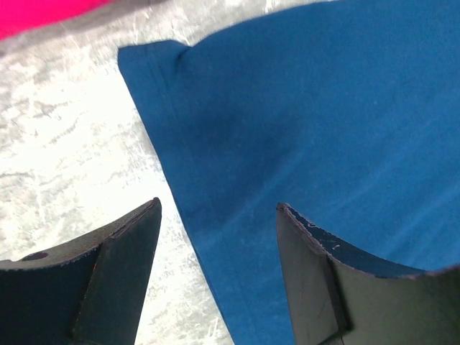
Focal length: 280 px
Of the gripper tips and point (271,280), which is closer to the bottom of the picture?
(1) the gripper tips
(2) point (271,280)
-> (2)
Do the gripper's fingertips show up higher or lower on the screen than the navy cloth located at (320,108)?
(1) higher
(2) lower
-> (2)
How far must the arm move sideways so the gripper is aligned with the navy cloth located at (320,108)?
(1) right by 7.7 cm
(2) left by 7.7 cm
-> (1)
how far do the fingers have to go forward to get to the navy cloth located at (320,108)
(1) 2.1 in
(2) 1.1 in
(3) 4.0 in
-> (3)
